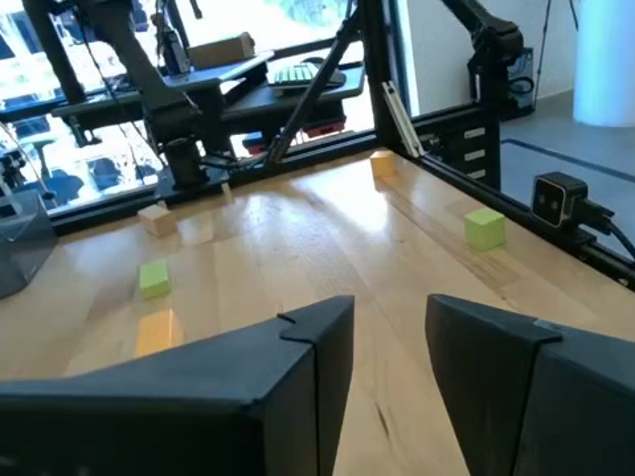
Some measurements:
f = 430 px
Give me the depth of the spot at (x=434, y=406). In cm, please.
27.4 centimeters
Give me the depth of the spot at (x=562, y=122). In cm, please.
288.6 centimeters
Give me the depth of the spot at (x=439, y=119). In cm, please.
81.8 centimeters
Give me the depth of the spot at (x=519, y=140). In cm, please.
276.1 centimeters
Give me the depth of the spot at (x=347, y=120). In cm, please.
86.3 centimeters
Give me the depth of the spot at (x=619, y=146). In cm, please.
233.7 centimeters
